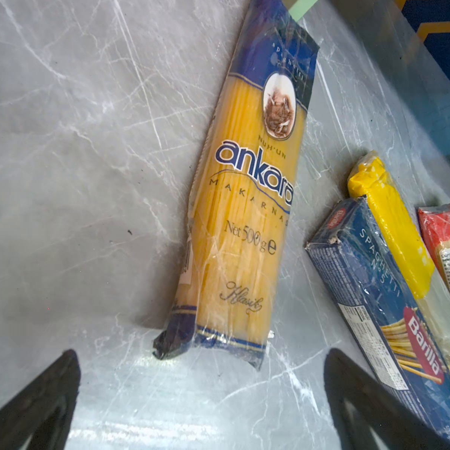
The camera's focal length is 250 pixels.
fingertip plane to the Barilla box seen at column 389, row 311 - 9.9 cm
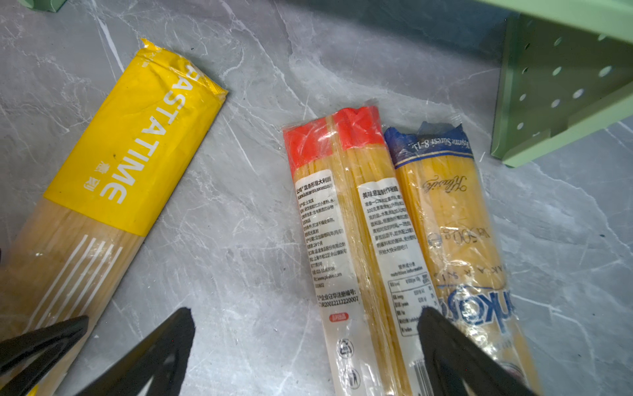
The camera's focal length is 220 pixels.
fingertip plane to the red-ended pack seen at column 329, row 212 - 7.8 cm
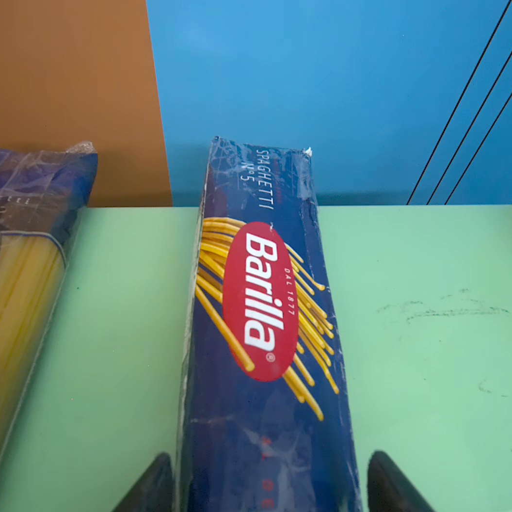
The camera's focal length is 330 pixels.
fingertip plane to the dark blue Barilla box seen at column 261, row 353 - 3.7 cm
